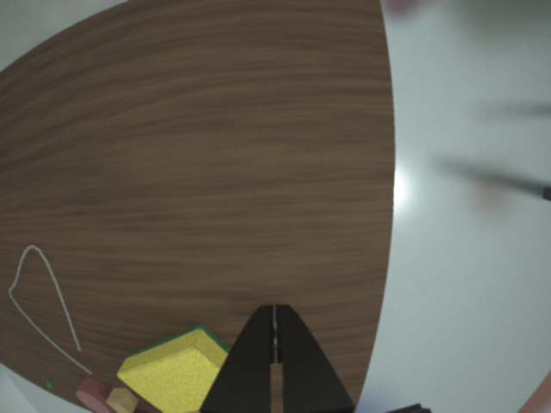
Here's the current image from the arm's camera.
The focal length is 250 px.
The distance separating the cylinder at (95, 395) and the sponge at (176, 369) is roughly 19.0 cm.
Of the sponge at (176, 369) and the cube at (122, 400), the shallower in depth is the sponge.
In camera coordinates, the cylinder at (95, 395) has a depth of 20.2 cm.
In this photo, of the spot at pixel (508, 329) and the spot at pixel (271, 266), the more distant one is the spot at pixel (508, 329).
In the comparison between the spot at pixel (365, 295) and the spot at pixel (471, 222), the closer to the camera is the spot at pixel (365, 295).
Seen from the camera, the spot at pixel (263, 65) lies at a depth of 14.1 cm.
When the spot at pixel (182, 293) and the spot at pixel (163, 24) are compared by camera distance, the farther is the spot at pixel (182, 293).
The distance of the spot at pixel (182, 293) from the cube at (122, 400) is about 20.3 cm.
